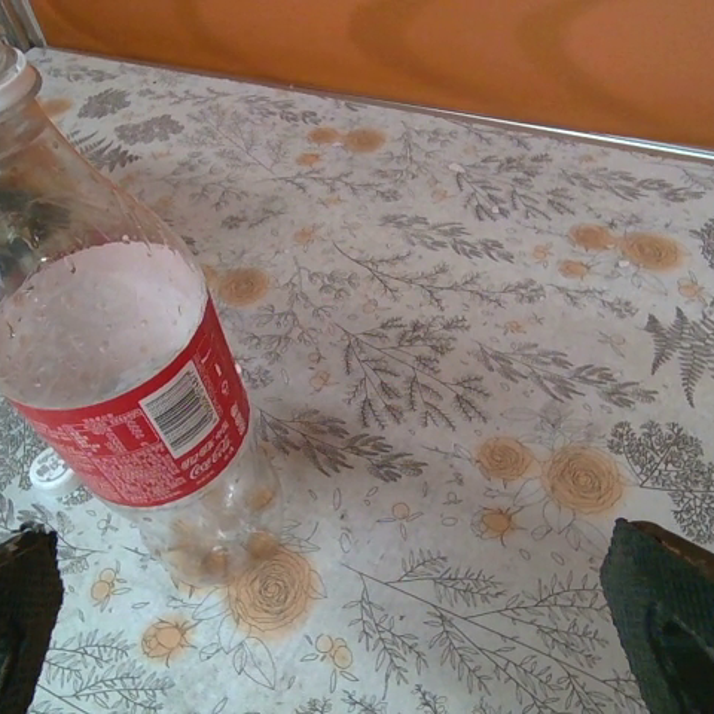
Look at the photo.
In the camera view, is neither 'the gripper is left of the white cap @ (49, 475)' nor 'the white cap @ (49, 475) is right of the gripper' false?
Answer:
No.
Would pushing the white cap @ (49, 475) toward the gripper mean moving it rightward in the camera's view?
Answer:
Yes.
